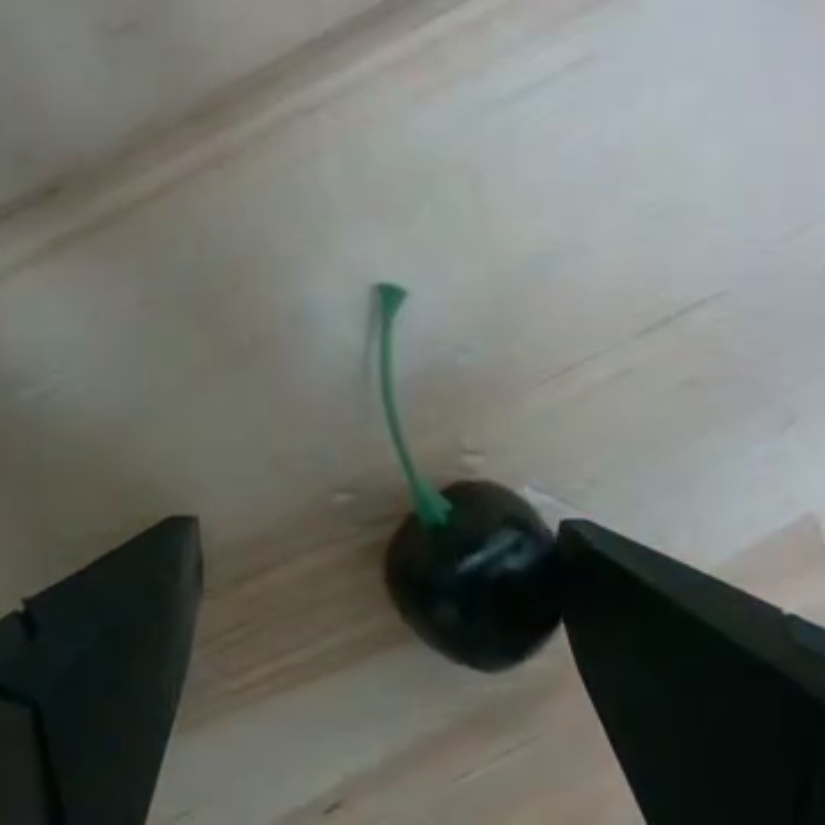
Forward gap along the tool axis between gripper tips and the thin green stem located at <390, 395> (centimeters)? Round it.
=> 1cm.
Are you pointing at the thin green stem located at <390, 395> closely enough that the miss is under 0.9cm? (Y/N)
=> N
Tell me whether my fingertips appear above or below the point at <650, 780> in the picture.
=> Above.
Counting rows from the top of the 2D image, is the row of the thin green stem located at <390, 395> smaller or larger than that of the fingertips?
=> Smaller.
